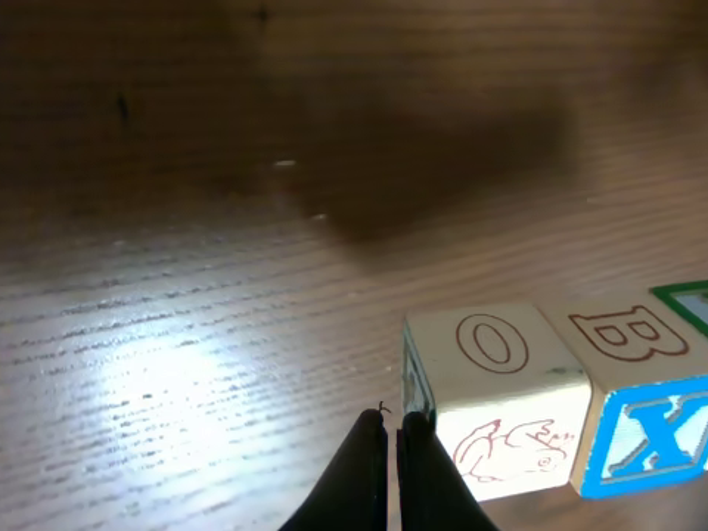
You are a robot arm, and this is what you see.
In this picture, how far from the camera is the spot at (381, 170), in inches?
5.5
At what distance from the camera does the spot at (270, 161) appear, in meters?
0.128
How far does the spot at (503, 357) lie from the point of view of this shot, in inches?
3.5
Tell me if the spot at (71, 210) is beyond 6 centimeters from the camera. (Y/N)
Y
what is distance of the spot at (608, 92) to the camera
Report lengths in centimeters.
16.4
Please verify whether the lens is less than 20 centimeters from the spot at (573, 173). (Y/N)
Y
